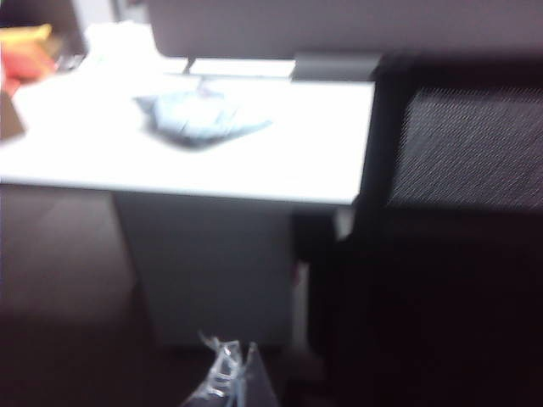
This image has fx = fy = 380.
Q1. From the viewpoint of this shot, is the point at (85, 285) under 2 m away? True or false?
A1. True

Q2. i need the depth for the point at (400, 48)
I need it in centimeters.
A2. Depth: 105.5 cm.

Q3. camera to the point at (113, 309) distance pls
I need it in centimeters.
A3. I'd estimate 136.6 cm.

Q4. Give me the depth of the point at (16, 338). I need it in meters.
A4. Its depth is about 1.267 m.

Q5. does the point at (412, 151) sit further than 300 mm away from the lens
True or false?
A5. True

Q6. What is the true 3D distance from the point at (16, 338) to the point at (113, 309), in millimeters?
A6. 303 mm or so.

